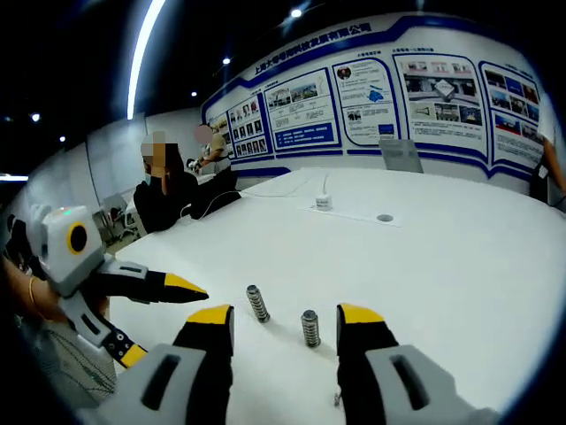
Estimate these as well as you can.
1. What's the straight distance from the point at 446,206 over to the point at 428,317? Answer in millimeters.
403 millimeters
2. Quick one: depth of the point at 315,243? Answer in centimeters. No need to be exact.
37 centimeters
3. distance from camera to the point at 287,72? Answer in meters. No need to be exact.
2.03 meters
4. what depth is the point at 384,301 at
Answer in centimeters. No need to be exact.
20 centimeters
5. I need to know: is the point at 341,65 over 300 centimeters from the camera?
no
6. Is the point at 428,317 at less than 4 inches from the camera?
no
